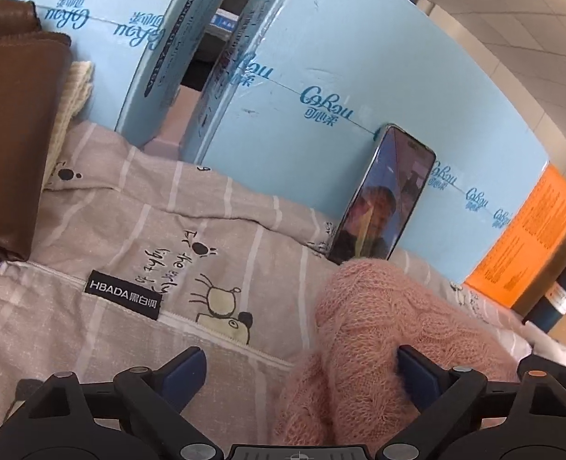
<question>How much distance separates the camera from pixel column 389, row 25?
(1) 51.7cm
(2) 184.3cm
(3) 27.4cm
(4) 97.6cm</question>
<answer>(3)</answer>
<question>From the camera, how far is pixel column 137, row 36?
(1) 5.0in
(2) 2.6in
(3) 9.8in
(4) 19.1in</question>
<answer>(3)</answer>
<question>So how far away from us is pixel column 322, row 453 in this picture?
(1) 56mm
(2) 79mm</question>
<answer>(1)</answer>
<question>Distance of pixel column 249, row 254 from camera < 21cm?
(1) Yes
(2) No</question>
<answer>(2)</answer>
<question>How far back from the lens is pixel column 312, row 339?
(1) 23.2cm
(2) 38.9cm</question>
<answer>(1)</answer>
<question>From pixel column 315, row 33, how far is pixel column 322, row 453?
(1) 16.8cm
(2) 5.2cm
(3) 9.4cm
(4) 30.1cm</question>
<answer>(4)</answer>
